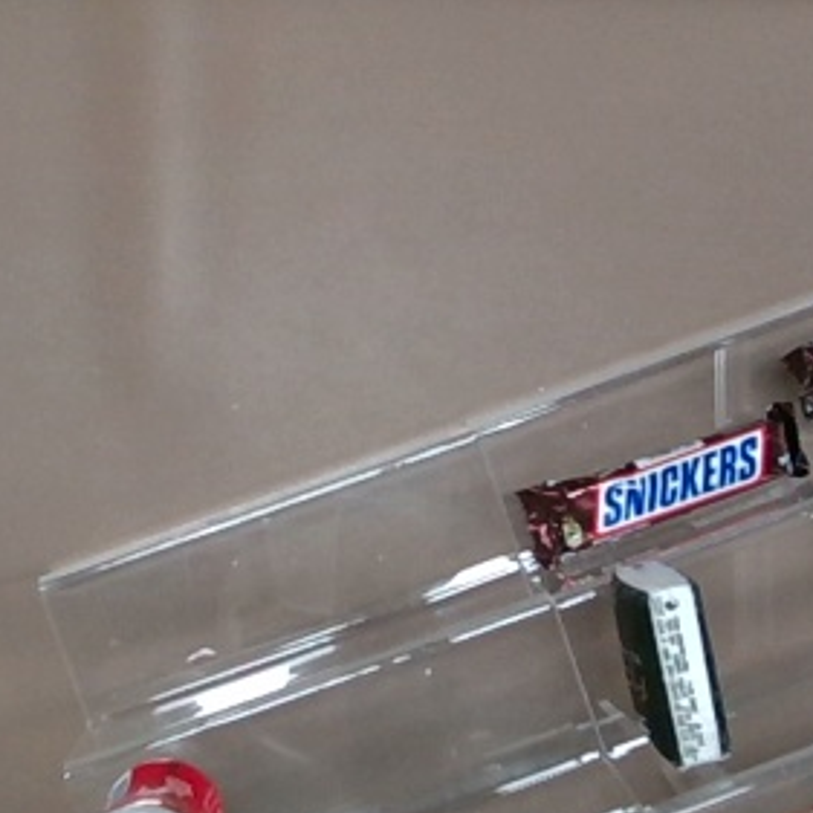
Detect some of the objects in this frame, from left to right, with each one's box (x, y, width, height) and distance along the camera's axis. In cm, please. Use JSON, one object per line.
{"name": "chocolate bar", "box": [515, 402, 295, 165], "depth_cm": 49.5}
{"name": "chocolate bar", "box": [613, 561, 116, 209], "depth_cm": 43.4}

